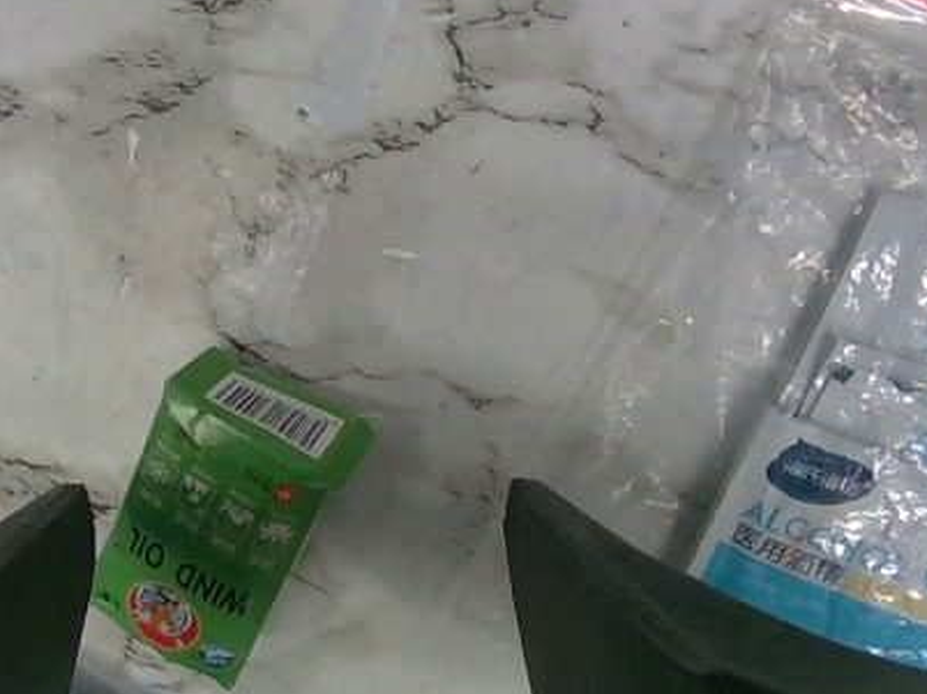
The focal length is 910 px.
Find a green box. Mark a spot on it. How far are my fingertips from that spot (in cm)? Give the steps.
Where the fingertips would meet: pixel (296, 505), depth ≈ 14.9 cm
Green box: pixel (231, 519), depth ≈ 15.2 cm
Forward = object depth - fingertip depth = 15.2 - 14.9 = 0.3 cm
Right of the fingertips ≈ -1.1 cm
Down from the fingertips ≈ 0.3 cm
Total distance = √(forward² + right² + down²) = √(0.3² + (-1.1)² + 0.3²) = 1.2 cm
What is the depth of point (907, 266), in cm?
13.2
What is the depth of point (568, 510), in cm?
12.6
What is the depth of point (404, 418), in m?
0.163
